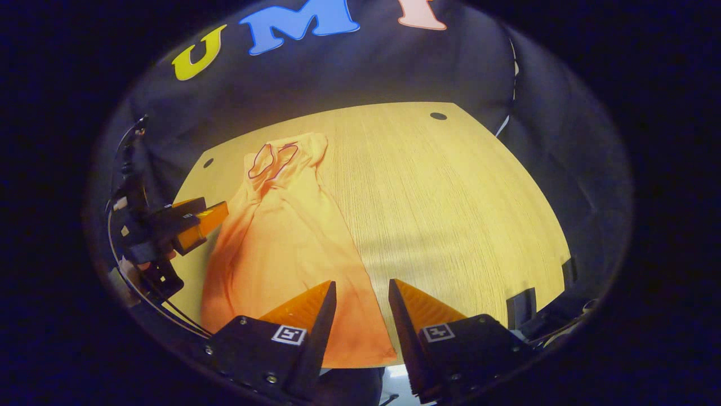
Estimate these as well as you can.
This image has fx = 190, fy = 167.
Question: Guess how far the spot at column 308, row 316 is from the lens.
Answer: 89 mm

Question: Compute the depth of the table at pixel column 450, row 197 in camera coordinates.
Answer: 284 mm

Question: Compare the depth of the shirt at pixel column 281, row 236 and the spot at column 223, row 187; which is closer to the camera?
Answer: the shirt at pixel column 281, row 236

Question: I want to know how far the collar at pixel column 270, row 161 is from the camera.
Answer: 357 mm

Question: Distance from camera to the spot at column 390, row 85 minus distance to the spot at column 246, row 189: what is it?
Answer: 147 mm

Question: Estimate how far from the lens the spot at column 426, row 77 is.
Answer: 433 mm

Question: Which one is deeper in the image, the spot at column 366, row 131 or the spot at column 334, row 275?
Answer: the spot at column 366, row 131

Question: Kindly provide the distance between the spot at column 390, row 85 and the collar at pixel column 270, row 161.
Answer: 484 mm

